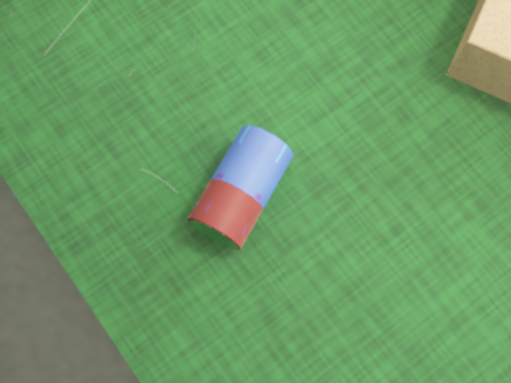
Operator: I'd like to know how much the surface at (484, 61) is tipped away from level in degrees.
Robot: 90
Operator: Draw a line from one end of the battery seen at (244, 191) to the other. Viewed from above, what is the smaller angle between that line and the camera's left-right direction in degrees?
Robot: 61
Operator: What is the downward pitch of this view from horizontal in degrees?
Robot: 74
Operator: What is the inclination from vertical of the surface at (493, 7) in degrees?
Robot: 90
